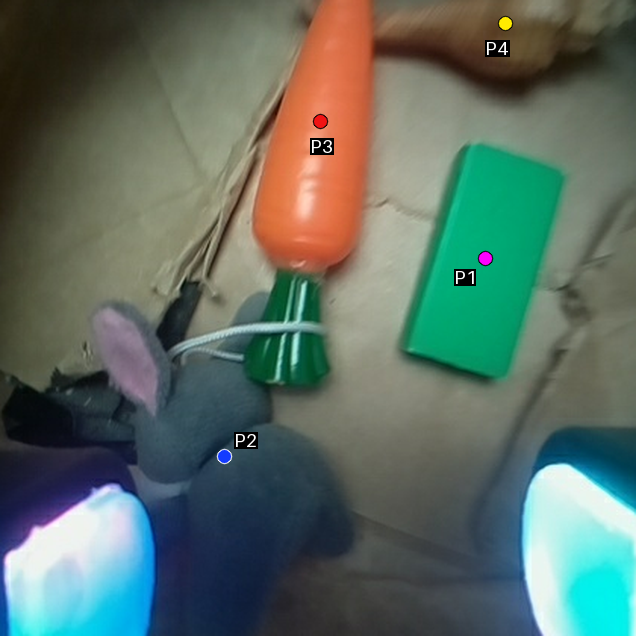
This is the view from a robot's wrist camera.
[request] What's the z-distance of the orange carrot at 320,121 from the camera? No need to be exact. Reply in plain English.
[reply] The orange carrot at 320,121 sits 5 in from the camera.
